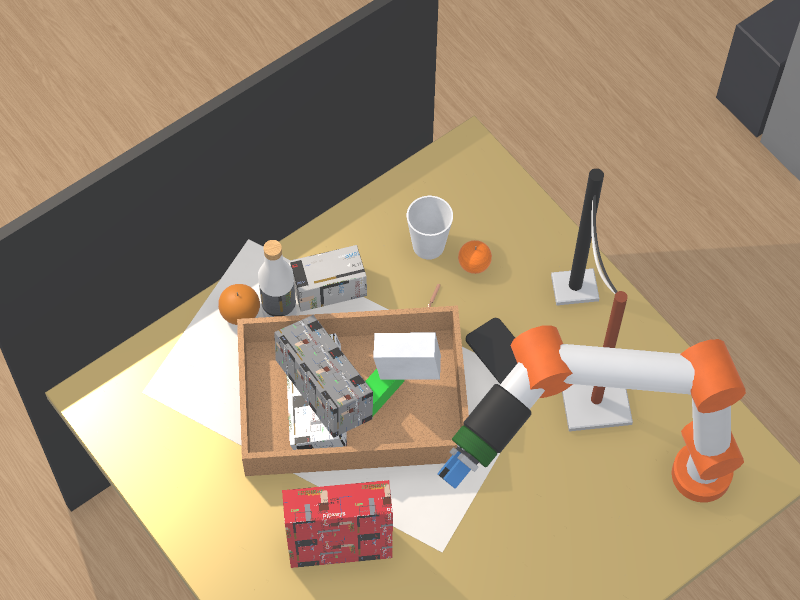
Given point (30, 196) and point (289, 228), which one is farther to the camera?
point (30, 196)

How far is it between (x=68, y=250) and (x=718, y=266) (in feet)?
5.56

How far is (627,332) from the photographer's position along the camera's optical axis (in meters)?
3.21

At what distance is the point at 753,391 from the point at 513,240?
100.6cm

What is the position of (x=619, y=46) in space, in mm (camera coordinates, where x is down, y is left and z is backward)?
(-623, -540, -4493)

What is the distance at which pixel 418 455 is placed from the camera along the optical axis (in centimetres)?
305.2

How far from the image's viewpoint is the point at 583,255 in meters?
3.12

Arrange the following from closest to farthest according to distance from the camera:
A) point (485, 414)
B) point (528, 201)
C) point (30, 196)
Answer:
point (485, 414), point (528, 201), point (30, 196)

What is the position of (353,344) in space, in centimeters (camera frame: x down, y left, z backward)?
(7.8, 8.1, -319.1)

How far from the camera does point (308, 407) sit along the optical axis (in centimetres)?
308.3

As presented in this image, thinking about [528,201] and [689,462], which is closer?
[689,462]

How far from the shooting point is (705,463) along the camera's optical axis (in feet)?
9.63

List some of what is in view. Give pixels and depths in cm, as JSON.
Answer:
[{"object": "bottle", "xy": [276, 283], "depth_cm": 307.7}, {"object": "box", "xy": [338, 523], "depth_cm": 284.6}]

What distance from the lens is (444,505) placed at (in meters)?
3.06

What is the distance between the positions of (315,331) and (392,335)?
0.466 feet

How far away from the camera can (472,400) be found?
10.320 ft

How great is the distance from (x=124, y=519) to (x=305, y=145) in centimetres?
101.2

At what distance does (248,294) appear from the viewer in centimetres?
316.8
